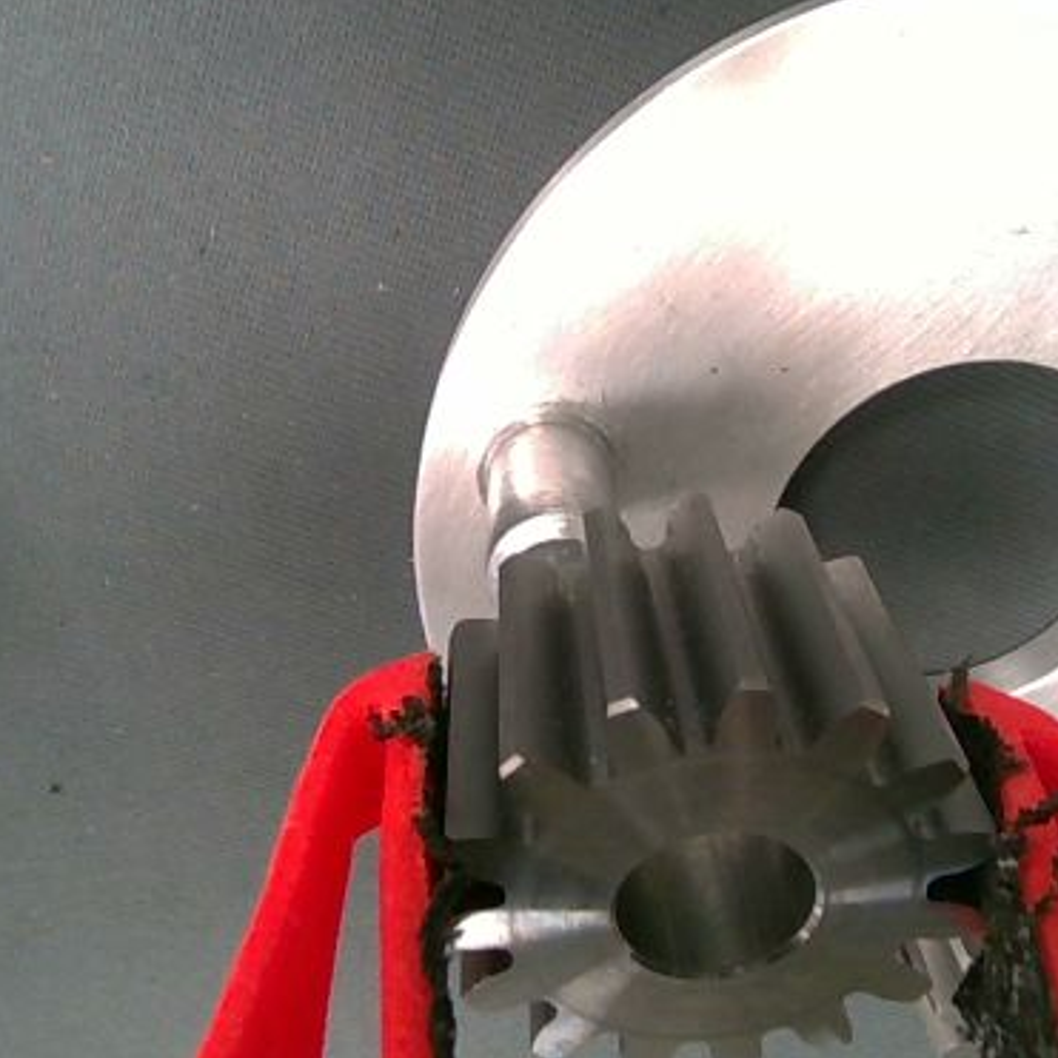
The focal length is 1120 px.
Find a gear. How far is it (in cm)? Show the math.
Pixel: (711, 794)
Edges: (447, 809), (961, 761)
Apparent span = √((961 - 447)² + (809 - 761)²) = 516 px
Real span ≈ 3.6 cm
Distance from the camera = focal length · real span / apparent span = 1120 · 3.6 / 516 = 7.8 cm
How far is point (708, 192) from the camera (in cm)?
11.9
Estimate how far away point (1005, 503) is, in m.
0.15
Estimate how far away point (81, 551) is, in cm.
14.5
